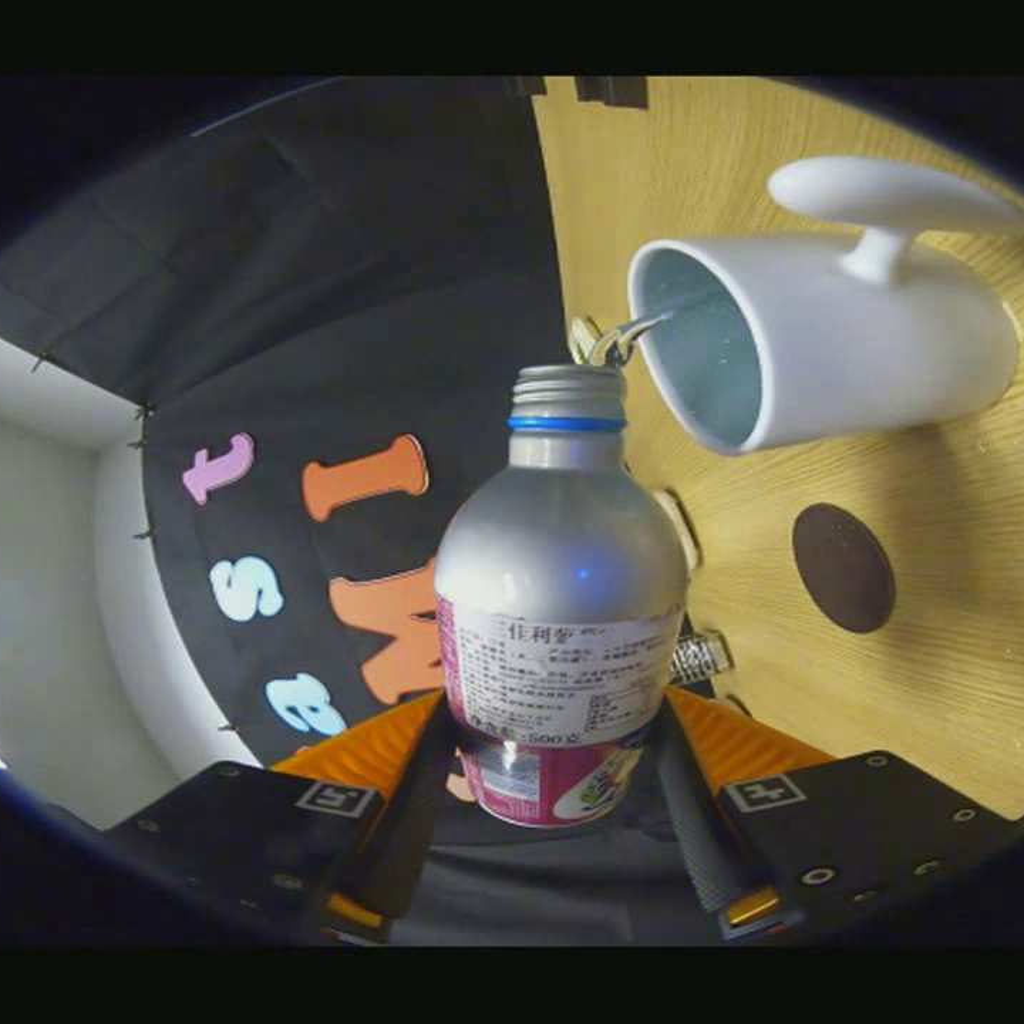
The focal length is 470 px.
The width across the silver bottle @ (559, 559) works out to 55 millimetres.
